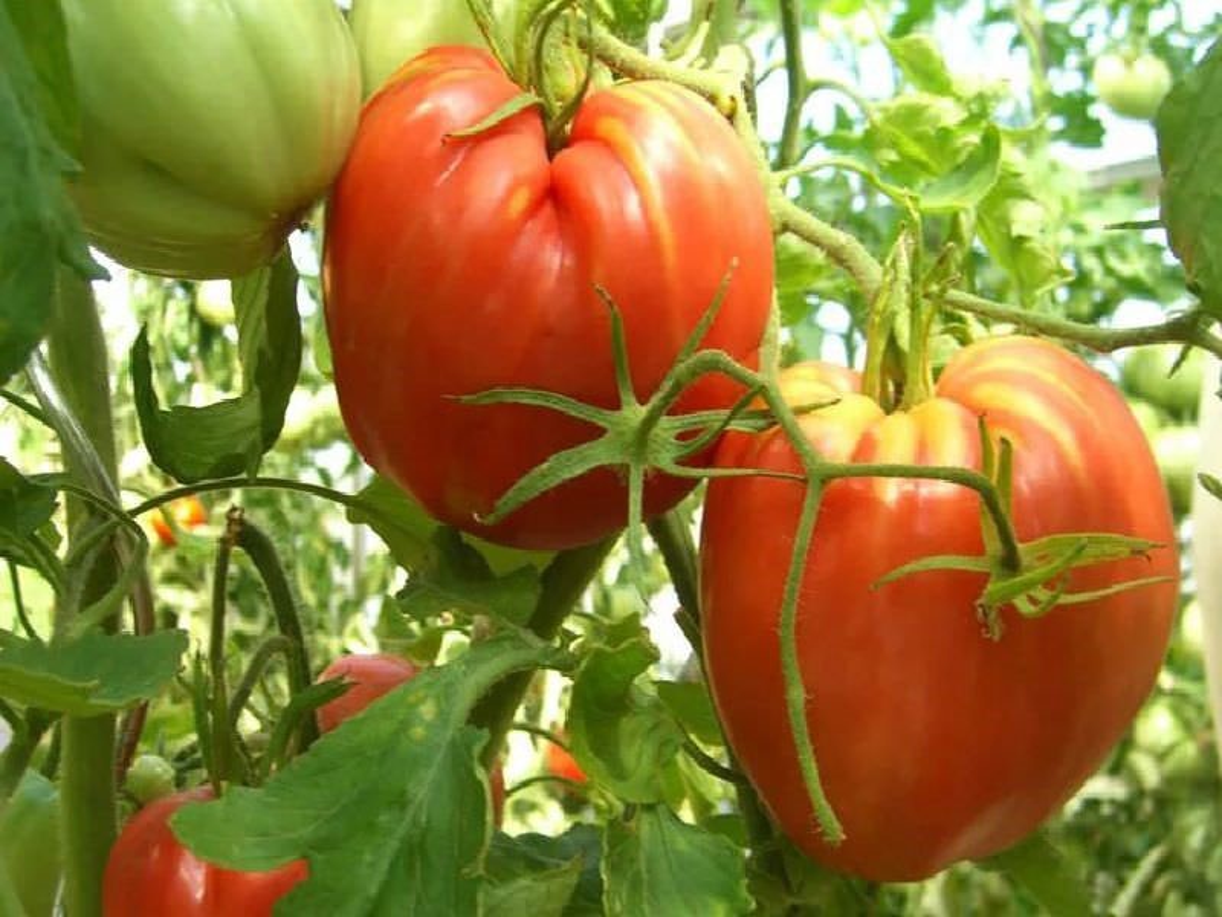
Pixel <821, 624> is less than 80 centimetres from camera, true? Answer yes or no. Yes
The large heirloom tomato @ <921, 635> is less than 100 centimetres from camera, true? Answer yes or no. Yes
The tomato stem @ <217, 661> is less than 100 centimetres from camera, true? Answer yes or no. Yes
Pixel <118, 83> is less than 20 centimetres from camera, true? Answer yes or no. No
The green leaf @ <242, 414> is less than 100 centimetres from camera, true? Answer yes or no. Yes
